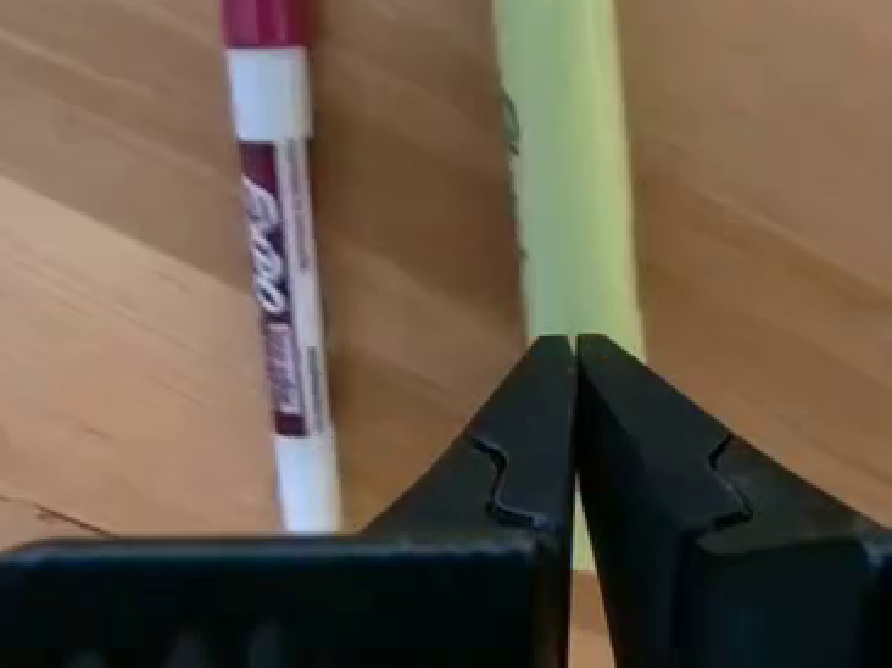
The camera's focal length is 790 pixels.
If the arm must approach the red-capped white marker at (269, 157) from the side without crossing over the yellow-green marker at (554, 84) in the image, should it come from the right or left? left
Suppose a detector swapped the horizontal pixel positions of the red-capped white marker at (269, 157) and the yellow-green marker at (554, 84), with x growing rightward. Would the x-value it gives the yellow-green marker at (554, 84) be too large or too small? too small
